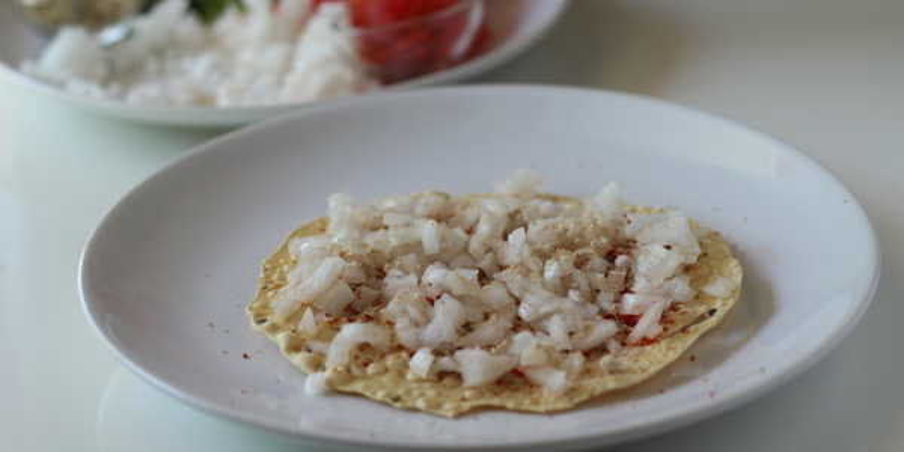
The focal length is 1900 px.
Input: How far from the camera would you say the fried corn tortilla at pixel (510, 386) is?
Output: about 568 millimetres
